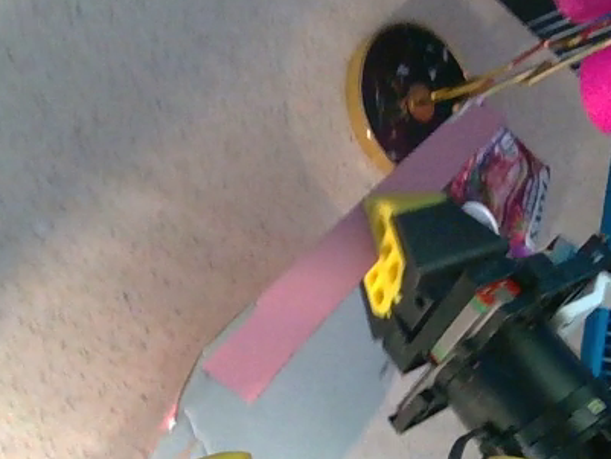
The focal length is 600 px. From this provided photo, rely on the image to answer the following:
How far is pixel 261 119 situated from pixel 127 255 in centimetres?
15.8

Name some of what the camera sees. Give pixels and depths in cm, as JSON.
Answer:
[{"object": "paper box", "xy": [293, 392], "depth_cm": 49.2}]

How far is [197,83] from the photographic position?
47.6 cm

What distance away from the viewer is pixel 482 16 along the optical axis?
2.195 ft

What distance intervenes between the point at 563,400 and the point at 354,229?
11.9 cm

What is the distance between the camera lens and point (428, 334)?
0.762 feet

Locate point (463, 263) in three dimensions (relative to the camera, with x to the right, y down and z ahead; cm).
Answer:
(6.8, 1.4, 25.0)

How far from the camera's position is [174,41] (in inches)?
18.44

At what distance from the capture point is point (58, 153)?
1.372ft

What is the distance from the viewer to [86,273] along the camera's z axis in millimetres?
421

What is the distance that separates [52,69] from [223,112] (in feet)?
0.406

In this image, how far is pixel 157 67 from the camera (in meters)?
0.459

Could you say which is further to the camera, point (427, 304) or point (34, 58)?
point (34, 58)

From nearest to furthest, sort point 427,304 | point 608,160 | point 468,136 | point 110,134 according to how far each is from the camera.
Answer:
point 427,304, point 468,136, point 110,134, point 608,160

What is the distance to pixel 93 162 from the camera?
0.430 metres

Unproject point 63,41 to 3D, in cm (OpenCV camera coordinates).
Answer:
(-16.3, -12.6, 42.5)

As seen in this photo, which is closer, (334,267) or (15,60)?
(334,267)

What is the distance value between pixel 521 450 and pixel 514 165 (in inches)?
18.47
